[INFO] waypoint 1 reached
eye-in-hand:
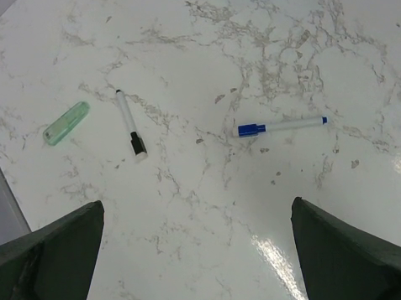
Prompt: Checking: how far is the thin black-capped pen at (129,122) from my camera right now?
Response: About 47.0 cm.

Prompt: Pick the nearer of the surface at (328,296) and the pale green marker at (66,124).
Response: The surface at (328,296).

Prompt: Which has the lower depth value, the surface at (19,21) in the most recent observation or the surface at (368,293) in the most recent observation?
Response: The surface at (368,293) in the most recent observation.

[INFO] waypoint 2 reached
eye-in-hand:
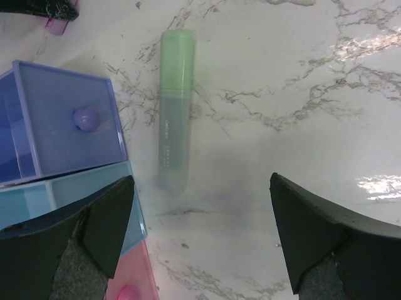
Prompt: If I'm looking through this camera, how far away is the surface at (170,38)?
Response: About 17.0 cm.

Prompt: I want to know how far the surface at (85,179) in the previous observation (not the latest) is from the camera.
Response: About 47.9 cm.

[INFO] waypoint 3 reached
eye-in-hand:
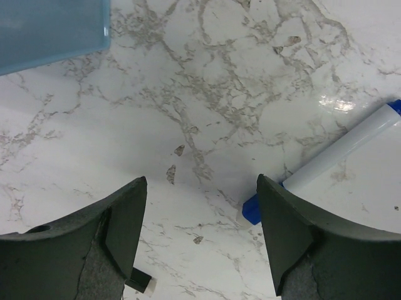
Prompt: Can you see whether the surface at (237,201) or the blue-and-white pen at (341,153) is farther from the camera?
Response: The surface at (237,201).

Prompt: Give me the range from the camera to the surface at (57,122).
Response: About 17.7 cm.

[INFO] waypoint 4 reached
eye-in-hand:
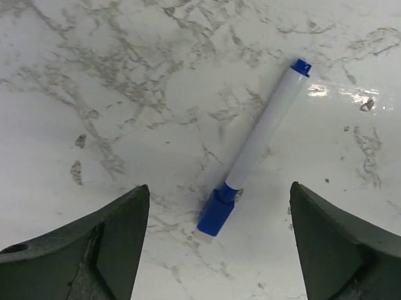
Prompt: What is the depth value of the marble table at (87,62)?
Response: About 14.7 cm.

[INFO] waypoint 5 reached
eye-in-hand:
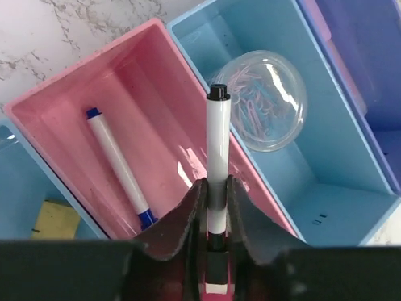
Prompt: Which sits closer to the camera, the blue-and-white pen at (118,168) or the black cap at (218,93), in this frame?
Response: The black cap.

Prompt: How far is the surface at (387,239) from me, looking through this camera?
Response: About 30.1 cm.

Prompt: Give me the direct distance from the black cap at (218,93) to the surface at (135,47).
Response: About 6.8 cm.

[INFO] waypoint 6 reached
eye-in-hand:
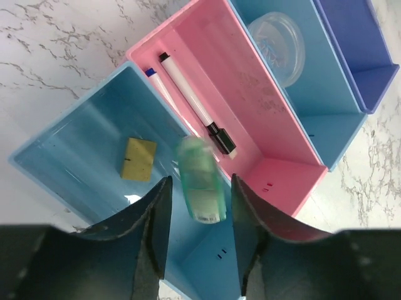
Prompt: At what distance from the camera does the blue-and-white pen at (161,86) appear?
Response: About 19.8 cm.

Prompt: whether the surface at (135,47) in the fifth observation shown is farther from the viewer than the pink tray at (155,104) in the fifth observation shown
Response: Nope.

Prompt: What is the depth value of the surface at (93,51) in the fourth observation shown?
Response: About 14.5 cm.

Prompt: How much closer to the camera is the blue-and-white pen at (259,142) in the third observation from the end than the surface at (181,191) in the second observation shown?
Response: 5.1 cm.

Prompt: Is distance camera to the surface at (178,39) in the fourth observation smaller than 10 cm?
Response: Nope.

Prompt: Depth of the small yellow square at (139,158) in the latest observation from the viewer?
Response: About 18.9 cm.

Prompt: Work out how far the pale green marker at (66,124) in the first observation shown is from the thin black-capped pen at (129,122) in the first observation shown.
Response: About 10.0 cm.

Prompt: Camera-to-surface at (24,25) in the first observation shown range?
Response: About 56.9 cm.

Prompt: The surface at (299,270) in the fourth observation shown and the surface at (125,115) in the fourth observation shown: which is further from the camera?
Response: The surface at (299,270) in the fourth observation shown.

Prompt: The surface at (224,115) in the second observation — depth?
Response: About 17.8 cm.

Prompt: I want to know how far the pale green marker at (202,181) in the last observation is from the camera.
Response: About 13.4 cm.

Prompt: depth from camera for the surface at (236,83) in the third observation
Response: About 13.4 cm.

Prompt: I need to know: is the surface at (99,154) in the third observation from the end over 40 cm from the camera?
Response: Nope.

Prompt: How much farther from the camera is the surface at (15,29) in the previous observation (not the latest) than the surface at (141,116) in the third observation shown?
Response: 3.0 cm.

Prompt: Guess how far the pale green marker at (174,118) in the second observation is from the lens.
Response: About 17.8 cm.

